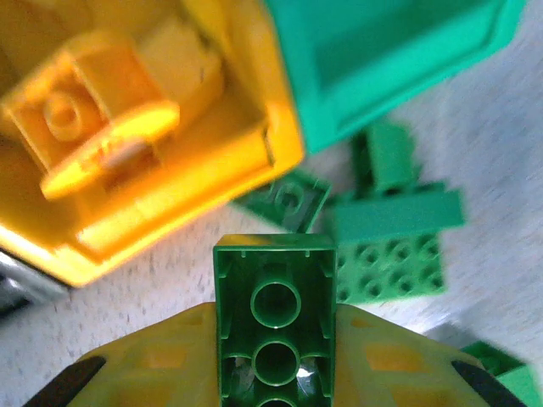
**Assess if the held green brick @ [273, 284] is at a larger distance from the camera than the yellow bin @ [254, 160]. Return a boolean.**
false

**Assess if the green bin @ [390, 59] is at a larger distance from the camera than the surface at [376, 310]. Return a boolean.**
false

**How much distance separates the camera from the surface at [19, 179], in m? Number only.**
0.13

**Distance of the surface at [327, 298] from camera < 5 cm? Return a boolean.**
false

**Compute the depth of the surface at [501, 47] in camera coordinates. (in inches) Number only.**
6

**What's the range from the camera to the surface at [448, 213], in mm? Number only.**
157

